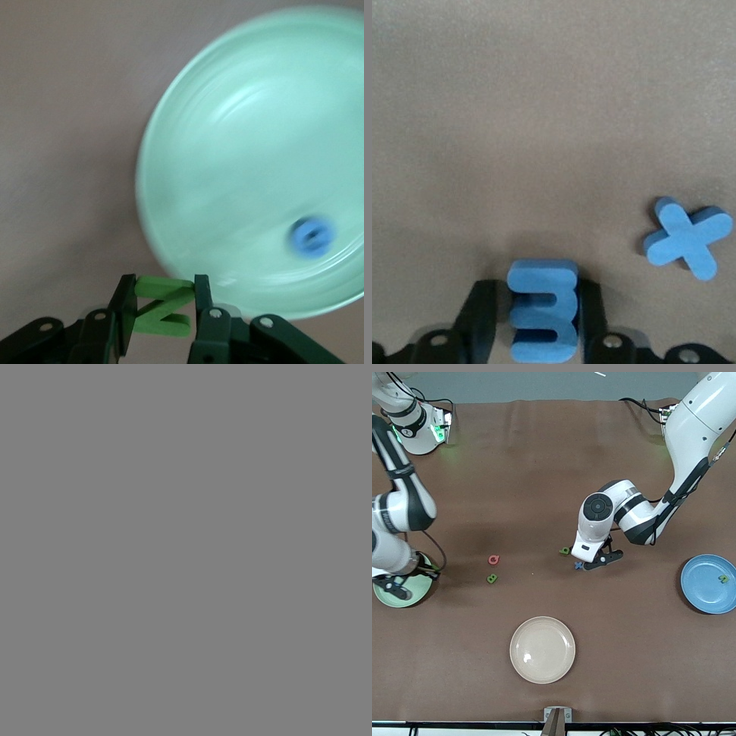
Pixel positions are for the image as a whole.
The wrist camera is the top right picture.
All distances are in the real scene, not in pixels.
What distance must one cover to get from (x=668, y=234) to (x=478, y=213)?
0.06 metres

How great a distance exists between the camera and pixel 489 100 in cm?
14.2

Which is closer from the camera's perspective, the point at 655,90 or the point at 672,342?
the point at 655,90

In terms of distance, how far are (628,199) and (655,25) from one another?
5.7 cm

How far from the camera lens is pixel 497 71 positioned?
0.456 feet

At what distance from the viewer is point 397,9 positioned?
136 millimetres

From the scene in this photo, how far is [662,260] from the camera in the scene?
144 mm

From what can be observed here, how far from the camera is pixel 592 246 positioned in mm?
152

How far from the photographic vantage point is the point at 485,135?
144 millimetres

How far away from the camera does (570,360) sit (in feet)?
0.53

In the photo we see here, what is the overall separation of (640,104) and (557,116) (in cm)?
2.7

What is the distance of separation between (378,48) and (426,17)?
1.9cm

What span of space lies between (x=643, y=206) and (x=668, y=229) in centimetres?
1.2

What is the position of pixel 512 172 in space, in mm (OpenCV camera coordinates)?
(-14, -3, 147)

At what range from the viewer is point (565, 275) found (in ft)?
0.47

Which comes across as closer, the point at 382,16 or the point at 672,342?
the point at 382,16

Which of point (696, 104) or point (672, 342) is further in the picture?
point (672, 342)

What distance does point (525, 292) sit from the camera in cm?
14.5

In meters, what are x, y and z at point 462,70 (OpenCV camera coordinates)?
(-0.030, -0.036, 0.140)

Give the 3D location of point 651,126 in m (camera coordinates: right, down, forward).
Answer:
(0.032, -0.018, 0.140)
